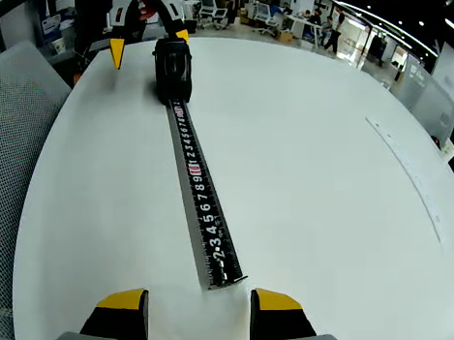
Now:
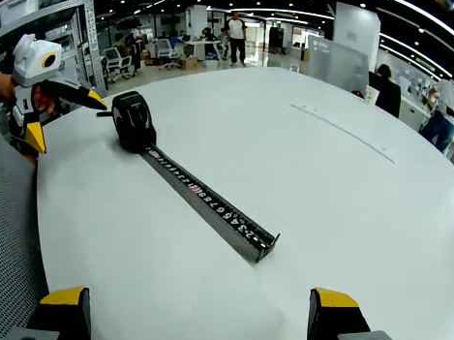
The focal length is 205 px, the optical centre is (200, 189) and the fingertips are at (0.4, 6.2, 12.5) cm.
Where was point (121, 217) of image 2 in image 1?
[110, 171]
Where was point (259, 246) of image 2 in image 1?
[219, 275]
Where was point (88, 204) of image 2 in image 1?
[90, 147]
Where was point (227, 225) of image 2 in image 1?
[199, 231]
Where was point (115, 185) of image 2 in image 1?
[126, 135]
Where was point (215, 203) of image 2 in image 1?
[204, 197]
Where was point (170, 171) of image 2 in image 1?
[181, 138]
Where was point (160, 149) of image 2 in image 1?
[187, 108]
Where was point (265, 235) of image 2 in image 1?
[234, 265]
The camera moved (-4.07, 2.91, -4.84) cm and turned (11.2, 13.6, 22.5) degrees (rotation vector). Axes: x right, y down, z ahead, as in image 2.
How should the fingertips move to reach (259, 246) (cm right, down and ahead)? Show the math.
Match in image 1: (219, 275)
Lens distortion: small
With the camera's turn undone = (219, 275) rotated by (-11.2, -13.6, -22.5) degrees = (214, 318)
Parallax in y = 318 - 246 = 72 px
Pixels from centre = 318 - 189 = 129 px
Depth = (focal length * move down - pixels from centre * move ahead) / parallax = (205 * 2.91 - 129 * (-4.84)) / 72 = (596.55 - (-624.36)) / 72 = 1220.91 / 72 = 17.0 cm
Right of the camera: about 5.2 cm
Down from the camera: about 5.0 cm
Offset = (right, down, depth) - fingertips = (5.2, 5.0, 17.0) - (0.4, 6.2, 12.5) = (4.8, -1.2, 4.5) cm
Between the fingers? no
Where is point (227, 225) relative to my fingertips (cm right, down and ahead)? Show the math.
Match in image 1: (199, 231)
Lens distortion: small
With the camera's turn undone = (199, 231) rotated by (-11.2, -13.6, -22.5) degrees = (175, 282)
Parallax in y = 282 - 225 = 57 px
Pixels from centre = 282 - 189 = 93 px
Depth = (focal length * move down - pixels from centre * move ahead) / parallax = (205 * 2.91 - 93 * (-4.84)) / 57 = (596.55 - (-450.12)) / 57 = 1046.67 / 57 = 18.4 cm
Right of the camera = (x - centre x) * depth / focal length = (227 - 200) * 18.4 / 205 = 2.4 cm
Down from the camera = (y - centre y) * depth / focal length = (225 - 189) * 18.4 / 205 = 3.2 cm
Offset = (right, down, depth) - fingertips = (2.4, 3.2, 18.4) - (0.4, 6.2, 12.5) = (2.0, -3.0, 5.9) cm
Between the fingers? no
